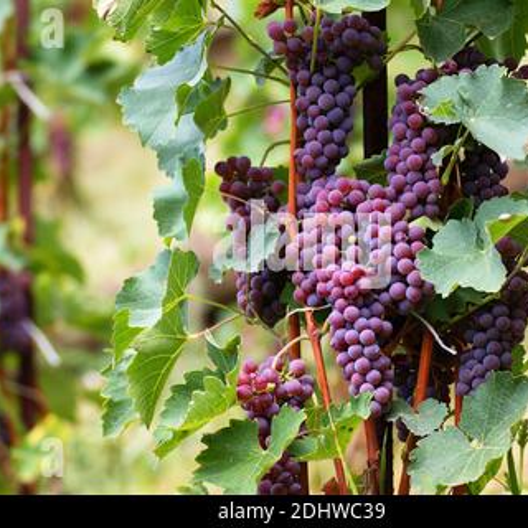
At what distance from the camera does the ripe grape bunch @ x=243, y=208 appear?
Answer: 1.35m
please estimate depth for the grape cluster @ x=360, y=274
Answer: 1.27m
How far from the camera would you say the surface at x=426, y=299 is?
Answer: 1.28m
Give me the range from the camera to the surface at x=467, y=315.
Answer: 1.31m
